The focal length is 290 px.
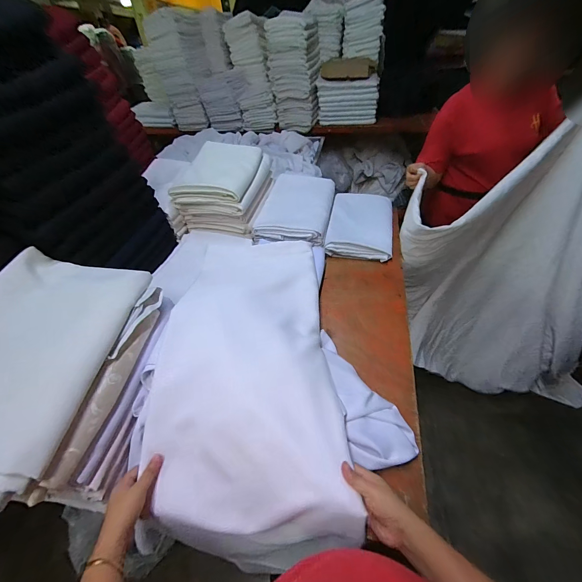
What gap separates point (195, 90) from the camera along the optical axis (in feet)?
7.17

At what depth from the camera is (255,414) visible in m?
0.54

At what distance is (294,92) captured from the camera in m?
2.02

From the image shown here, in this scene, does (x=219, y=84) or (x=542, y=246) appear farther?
(x=219, y=84)

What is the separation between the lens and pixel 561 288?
1096mm

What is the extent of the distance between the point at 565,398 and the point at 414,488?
1467mm

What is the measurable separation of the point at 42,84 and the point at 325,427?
94.3cm

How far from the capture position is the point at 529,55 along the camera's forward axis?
1.01 metres

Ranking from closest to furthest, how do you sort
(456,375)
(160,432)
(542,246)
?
(160,432) < (542,246) < (456,375)

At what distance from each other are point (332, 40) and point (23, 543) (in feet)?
10.77

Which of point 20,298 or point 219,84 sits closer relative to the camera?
point 20,298

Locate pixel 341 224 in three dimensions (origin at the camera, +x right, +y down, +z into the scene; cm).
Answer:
(19.4, -25.2, 110.6)

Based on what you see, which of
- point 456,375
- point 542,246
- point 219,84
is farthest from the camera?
point 219,84

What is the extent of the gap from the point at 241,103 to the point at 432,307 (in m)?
2.01

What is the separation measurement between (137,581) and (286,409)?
3.446 ft

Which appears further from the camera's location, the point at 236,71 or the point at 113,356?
the point at 236,71

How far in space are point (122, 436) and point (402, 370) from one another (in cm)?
60.7

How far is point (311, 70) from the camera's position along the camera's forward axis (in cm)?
194.7

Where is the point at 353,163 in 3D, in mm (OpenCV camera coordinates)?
(552, -1130, 2568)

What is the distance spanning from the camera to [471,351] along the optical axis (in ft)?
4.40

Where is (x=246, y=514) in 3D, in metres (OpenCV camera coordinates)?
(-0.078, 0.391, 0.504)

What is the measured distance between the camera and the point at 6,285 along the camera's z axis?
23.79 inches

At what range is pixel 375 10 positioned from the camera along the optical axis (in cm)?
201.5
